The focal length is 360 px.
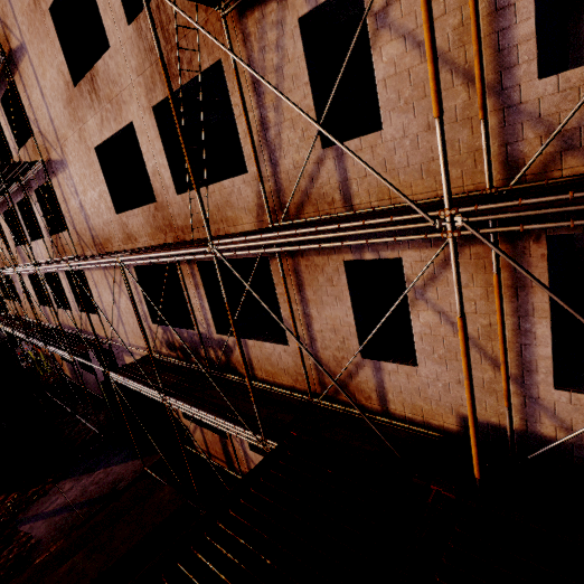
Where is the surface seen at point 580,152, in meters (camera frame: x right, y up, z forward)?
(3.26, 1.58, 3.97)

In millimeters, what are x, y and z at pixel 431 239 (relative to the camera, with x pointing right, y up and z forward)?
(2125, 795, 5412)

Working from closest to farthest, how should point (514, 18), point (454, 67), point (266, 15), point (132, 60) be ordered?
point (514, 18), point (454, 67), point (266, 15), point (132, 60)

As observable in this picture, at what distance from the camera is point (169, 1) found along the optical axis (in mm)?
4851

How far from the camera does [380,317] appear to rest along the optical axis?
1021cm

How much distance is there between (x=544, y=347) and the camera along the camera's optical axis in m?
4.89

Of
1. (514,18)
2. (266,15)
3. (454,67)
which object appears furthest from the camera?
(266,15)

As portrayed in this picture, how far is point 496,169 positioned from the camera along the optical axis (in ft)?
14.9

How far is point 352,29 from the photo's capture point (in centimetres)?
806

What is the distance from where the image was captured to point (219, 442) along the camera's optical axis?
12.7 m

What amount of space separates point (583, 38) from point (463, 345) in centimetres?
1065

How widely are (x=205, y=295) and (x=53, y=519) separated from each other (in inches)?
389

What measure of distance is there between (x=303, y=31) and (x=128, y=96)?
5.91 meters

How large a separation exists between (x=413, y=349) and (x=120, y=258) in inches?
302

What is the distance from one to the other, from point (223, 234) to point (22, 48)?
11464 millimetres

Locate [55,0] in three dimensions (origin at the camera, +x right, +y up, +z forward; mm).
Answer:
(-6885, 8488, 10298)

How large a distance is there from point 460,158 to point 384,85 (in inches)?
60.8

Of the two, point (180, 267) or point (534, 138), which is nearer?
point (534, 138)

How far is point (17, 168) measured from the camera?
48.4 feet

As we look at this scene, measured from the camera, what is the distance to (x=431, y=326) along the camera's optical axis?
5.90 m

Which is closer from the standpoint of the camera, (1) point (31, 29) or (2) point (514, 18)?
(2) point (514, 18)

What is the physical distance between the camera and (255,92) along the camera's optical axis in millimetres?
6638

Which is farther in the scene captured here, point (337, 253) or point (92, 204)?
point (92, 204)
